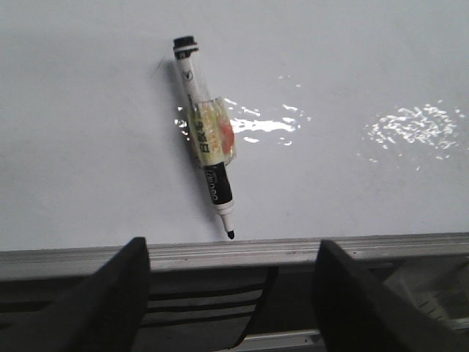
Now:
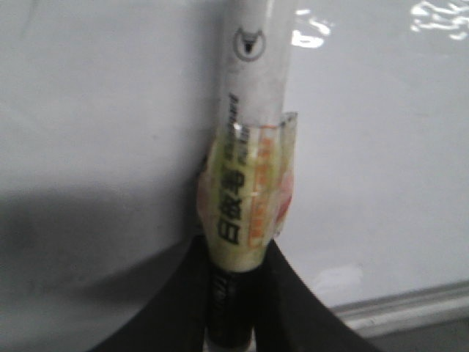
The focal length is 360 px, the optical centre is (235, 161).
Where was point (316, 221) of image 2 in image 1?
[266, 182]
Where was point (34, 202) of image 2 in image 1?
[139, 146]
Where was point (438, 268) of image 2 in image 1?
[330, 225]
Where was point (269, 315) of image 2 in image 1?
on the gripper
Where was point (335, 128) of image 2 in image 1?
[277, 134]
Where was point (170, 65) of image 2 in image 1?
[210, 95]
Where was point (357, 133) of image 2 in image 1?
[287, 139]
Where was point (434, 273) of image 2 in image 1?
[328, 228]
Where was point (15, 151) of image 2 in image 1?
[139, 122]
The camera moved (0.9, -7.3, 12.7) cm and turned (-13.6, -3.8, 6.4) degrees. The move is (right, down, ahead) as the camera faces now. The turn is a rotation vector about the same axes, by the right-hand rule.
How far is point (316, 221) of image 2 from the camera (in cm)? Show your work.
In image 1: (266, 182)
Lens distortion: small
Corrected for the turn = (266, 182) rotated by (13.6, 3.8, -6.4) degrees = (288, 91)
Disparity in y = 91 − 221 = -130 px
Pixels from centre = 91 − 161 = -70 px
Depth = (focal length × move down − pixels from centre × move ahead) / disparity = (360 × (-7.3) − (-70) × 12.7) / (-130) = (-2628 − (-889)) / (-130) = -1739 / (-130) = 13.4 cm
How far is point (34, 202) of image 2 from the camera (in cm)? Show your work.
In image 1: (139, 146)
Lens distortion: small
Corrected for the turn = (139, 146) rotated by (13.6, 3.8, -6.4) degrees = (155, 69)
Disparity in y = 69 − 202 = -133 px
Pixels from centre = 69 − 161 = -92 px
Depth = (focal length × move down − pixels from centre × move ahead) / disparity = (360 × (-7.3) − (-92) × 12.7) / (-133) = (-2628 − (-1168.4)) / (-133) = -1459.6 / (-133) = 11.0 cm
